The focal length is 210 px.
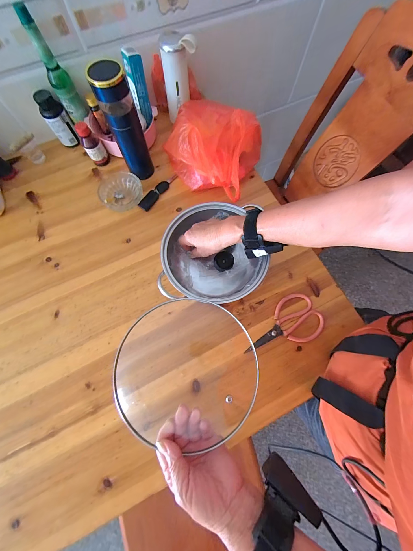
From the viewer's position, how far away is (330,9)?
658mm

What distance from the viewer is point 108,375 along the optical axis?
414 mm

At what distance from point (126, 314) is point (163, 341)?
4.01 inches

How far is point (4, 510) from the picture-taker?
35.5 centimetres

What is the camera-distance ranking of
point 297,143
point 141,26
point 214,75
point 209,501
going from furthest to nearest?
point 297,143
point 214,75
point 141,26
point 209,501

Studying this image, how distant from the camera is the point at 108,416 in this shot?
396 millimetres

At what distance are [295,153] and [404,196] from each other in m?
0.754

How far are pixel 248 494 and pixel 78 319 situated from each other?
416mm

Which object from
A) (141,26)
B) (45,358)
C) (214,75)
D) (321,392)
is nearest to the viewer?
(321,392)

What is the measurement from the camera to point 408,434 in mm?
190

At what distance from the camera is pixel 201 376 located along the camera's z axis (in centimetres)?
41.2

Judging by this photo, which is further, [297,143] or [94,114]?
[297,143]

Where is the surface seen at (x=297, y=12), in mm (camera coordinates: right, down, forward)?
(271, -782, 618)

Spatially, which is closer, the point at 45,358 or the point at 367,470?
the point at 367,470

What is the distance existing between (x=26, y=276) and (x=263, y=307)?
0.542 metres

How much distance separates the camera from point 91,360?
0.423 m

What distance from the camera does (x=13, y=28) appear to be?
396 millimetres

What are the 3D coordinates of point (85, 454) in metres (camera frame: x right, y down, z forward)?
(-0.218, 0.323, 0.375)

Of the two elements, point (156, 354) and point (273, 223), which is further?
point (156, 354)

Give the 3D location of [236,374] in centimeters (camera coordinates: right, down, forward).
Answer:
(5.8, 19.7, 41.1)

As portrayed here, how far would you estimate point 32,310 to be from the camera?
45.3 centimetres

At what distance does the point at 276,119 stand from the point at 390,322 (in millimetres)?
1005

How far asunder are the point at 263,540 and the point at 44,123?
2.894 feet
